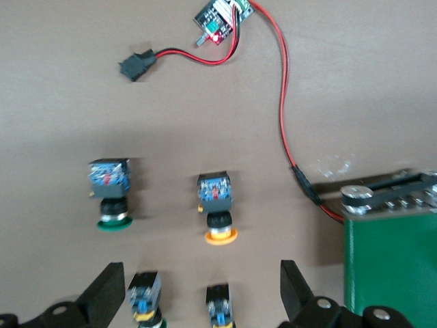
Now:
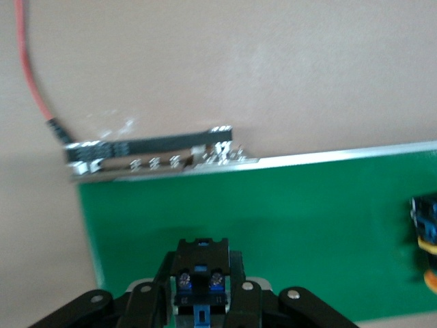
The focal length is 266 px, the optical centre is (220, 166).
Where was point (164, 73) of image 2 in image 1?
[378, 127]
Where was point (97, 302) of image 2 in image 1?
on the gripper
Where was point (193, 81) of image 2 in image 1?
[399, 132]
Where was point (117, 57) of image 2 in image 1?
[345, 116]
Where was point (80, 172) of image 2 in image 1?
[355, 212]
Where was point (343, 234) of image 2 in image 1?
out of view
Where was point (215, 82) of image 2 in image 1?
[416, 131]
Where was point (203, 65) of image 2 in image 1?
[409, 119]
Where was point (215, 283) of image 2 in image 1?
out of view
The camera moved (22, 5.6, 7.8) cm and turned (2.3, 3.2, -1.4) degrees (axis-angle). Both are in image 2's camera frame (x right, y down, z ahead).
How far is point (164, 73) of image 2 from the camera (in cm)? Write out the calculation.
Same point in image 1: (378, 127)
Lens distortion: small
Corrected for the turn = (378, 127) rotated by (-2.3, -3.2, 1.4) degrees = (359, 142)
Disparity in x = 359 − 164 = 195 px
Pixels from centre = 359 − 220 = 139 px
Depth = (focal length × move right − pixels from centre × move ahead) / disparity = (266 × 22 − 139 × 7.8) / 195 = (5852 − 1084.2) / 195 = 4767.8 / 195 = 24.5 cm
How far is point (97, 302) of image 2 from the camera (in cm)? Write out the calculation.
Same point in image 1: it moves with the camera, so can't triangulate
Estimated depth ≈ 10.6 cm
